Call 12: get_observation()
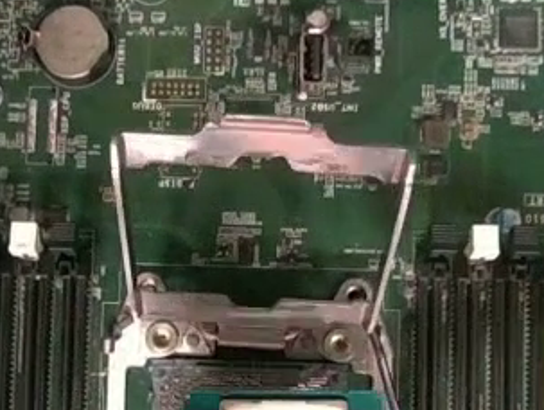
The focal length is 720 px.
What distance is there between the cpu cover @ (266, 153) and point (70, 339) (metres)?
That's roughly 0.072 metres.
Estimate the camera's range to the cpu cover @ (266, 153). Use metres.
I'd estimate 0.195 metres.
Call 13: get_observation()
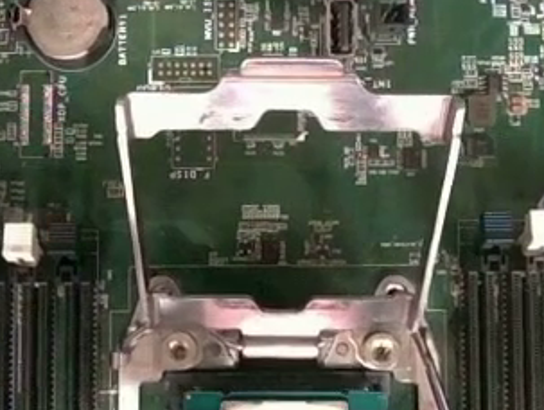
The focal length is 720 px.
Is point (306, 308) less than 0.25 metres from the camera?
Yes
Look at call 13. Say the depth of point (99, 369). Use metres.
I'd estimate 0.167 metres.
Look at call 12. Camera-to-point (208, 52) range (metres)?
Looks like 0.198 metres.
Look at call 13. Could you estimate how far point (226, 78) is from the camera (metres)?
0.169 metres or so.
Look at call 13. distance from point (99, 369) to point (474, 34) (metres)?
It's about 0.122 metres.
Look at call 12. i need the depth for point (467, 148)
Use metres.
Roughly 0.197 metres from the viewpoint.
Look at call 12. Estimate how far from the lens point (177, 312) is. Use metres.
0.187 metres from the camera.
